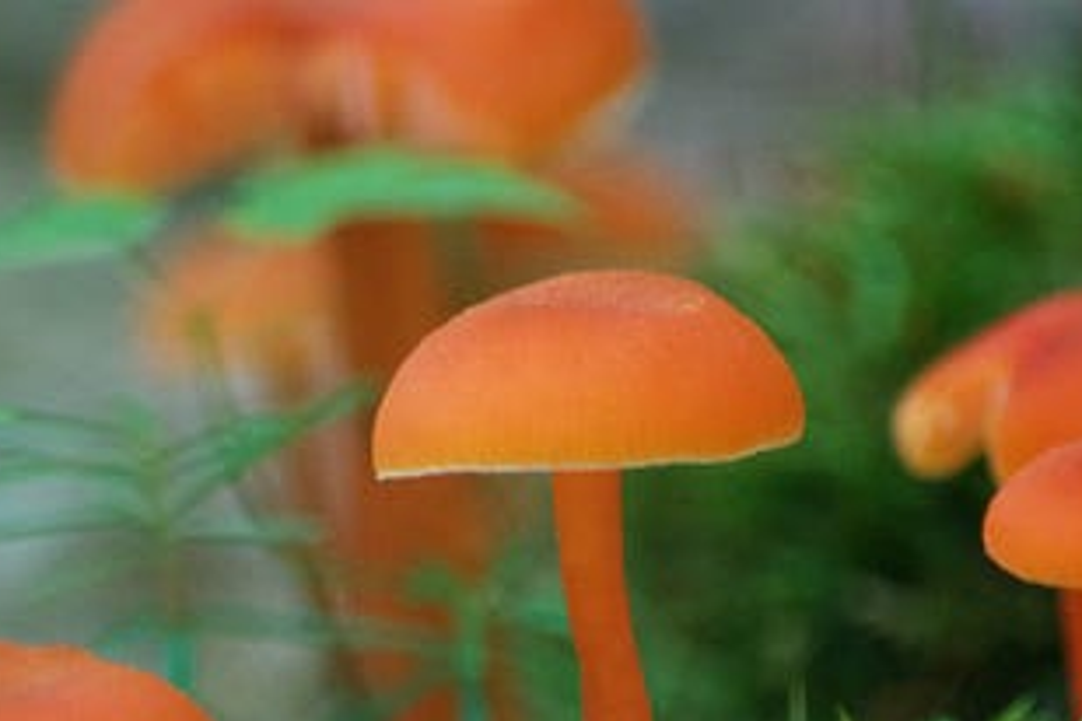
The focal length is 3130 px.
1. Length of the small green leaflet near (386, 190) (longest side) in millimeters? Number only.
20
